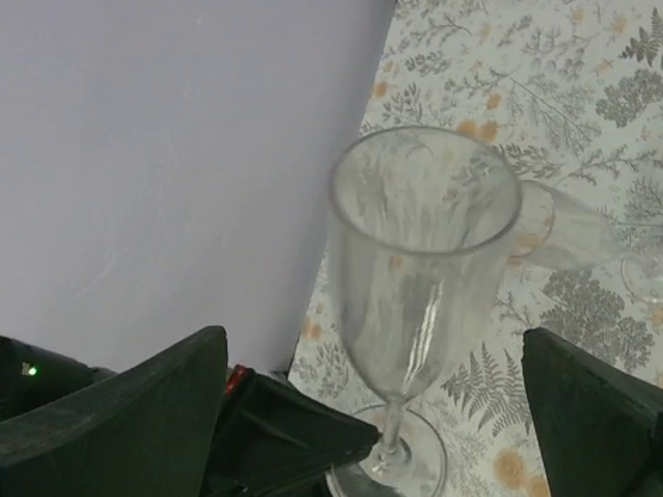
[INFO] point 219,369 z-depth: 0.141 m
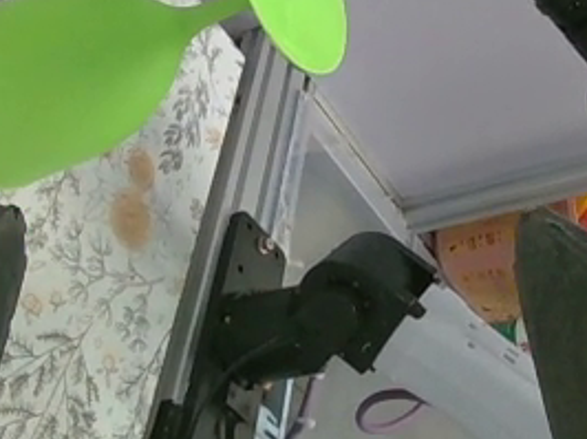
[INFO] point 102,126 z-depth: 0.358 m
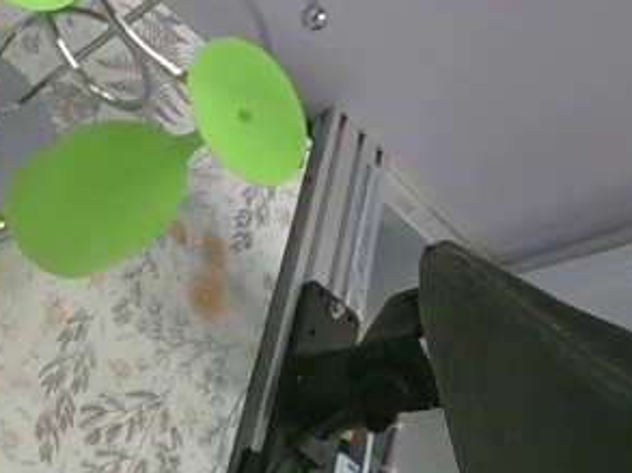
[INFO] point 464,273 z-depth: 0.133 m
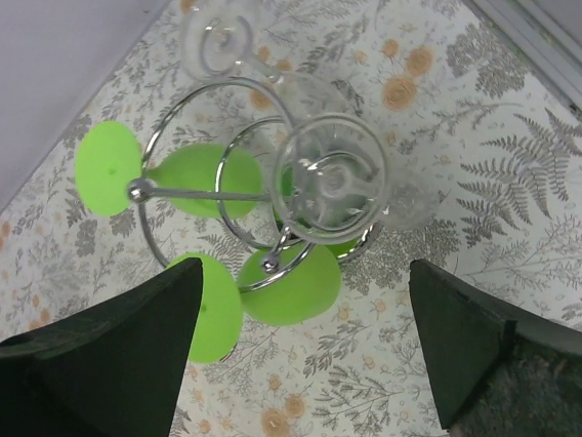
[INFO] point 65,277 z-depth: 0.720 m
